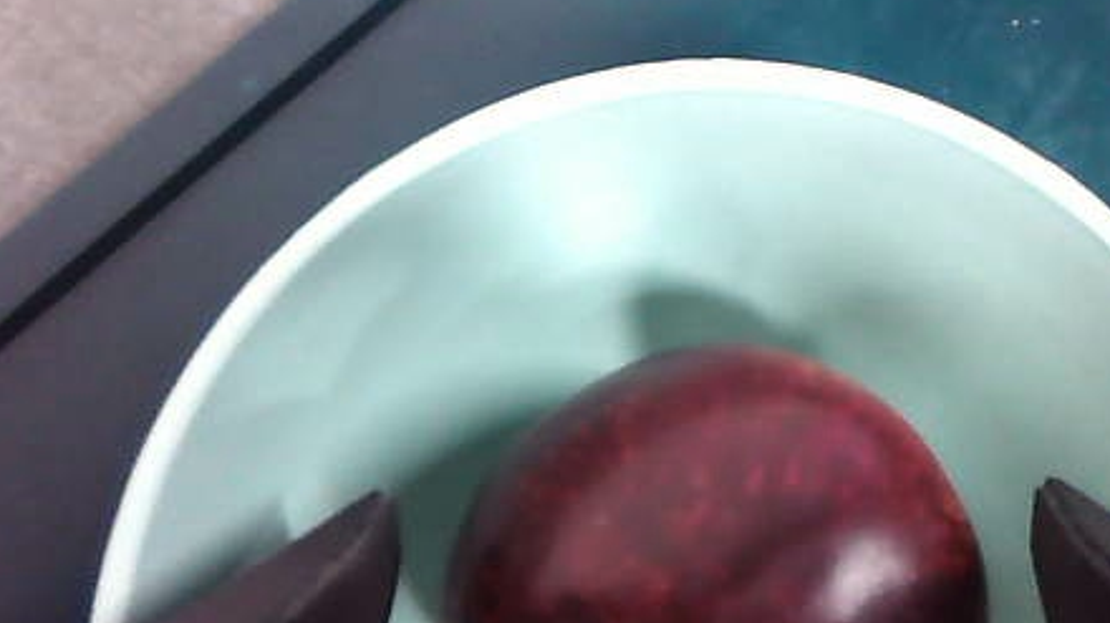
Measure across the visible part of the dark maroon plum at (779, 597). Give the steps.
True size ≈ 5.5 cm
Endpoints: (445, 597), (985, 597)
Size in pixels = 985 - 445 = 540 px
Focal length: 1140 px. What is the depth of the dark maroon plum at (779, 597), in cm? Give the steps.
Distance from the camera = focal length × true size / size in pixels = 1140 × 5.5 / 540 = 11.6 cm
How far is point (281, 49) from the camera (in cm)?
18.0
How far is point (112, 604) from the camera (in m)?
0.107
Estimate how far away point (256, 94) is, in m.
0.177
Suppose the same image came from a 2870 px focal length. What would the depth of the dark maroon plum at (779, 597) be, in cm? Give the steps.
Distance from the camera = focal length × true size / size in pixels = 2870 × 5.5 / 540 = 29.2 cm
